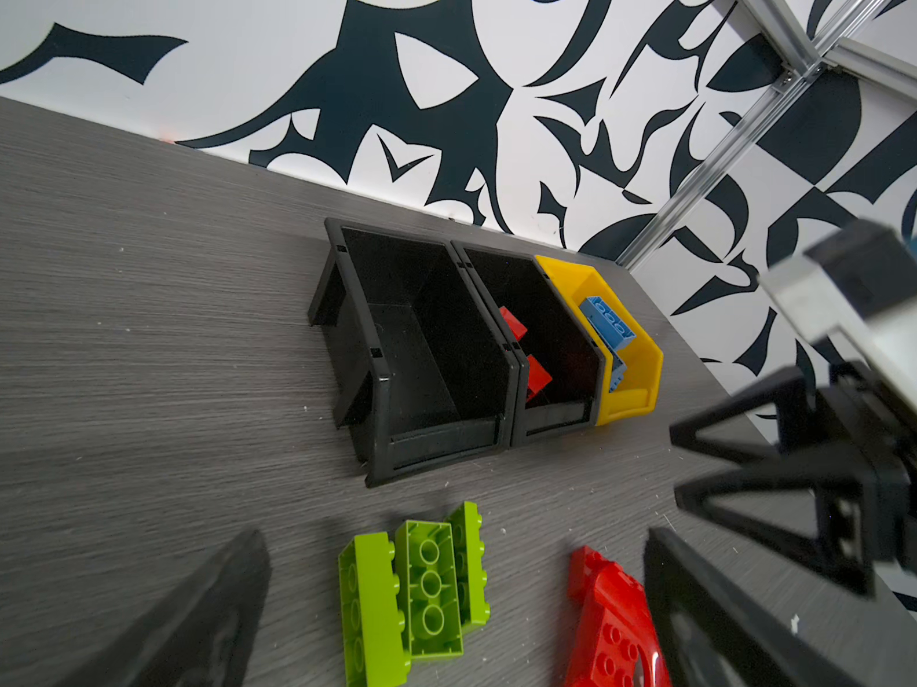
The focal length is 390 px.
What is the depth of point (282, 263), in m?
0.363
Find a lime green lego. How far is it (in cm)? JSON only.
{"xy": [466, 519], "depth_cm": 24.8}
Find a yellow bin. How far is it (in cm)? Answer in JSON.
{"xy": [578, 280], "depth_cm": 50.1}
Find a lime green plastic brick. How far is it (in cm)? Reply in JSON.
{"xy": [427, 603], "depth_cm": 21.6}
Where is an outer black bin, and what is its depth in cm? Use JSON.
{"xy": [420, 351], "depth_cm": 37.1}
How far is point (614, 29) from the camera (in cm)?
54.4
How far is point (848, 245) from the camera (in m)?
0.163
